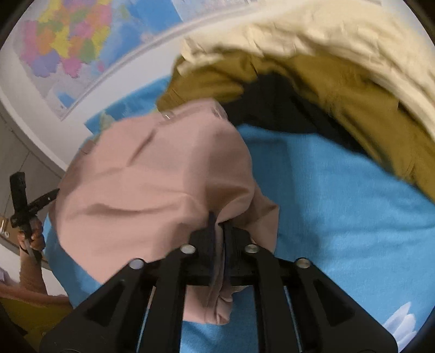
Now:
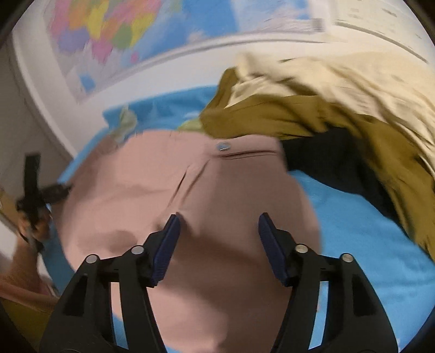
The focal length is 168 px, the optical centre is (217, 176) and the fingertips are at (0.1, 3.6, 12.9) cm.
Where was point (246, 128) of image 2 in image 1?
[190, 98]
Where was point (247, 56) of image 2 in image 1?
[186, 39]
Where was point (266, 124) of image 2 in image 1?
[206, 90]
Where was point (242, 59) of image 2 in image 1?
[184, 43]
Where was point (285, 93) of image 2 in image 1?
[215, 59]
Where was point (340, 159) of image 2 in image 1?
[276, 101]
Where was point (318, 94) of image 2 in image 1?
[246, 51]
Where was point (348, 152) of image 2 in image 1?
[279, 92]
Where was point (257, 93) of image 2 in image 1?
[194, 66]
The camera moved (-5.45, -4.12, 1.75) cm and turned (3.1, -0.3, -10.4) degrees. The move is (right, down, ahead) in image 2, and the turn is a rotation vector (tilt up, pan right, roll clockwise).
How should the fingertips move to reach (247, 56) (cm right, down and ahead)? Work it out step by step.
In image 1: (186, 39)
Lens distortion: too large to triangulate
Depth ≈ 22.8 cm
Right of the camera ≈ 5.1 cm
Down from the camera ≈ -20.6 cm
From the fingertips = (right, down, depth) - fingertips = (5.1, -20.6, 22.8) - (0.1, 3.6, 12.9) = (5.0, -24.2, 9.9) cm
Would the fingertips close on that exact spot? no
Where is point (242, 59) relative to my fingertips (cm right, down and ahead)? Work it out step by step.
In image 1: (184, 43)
Lens distortion: too large to triangulate
Depth ≈ 23.5 cm
Right of the camera ≈ 4.4 cm
Down from the camera ≈ -20.3 cm
From the fingertips = (right, down, depth) - fingertips = (4.4, -20.3, 23.5) - (0.1, 3.6, 12.9) = (4.3, -23.9, 10.6) cm
Would the fingertips close on that exact spot? no
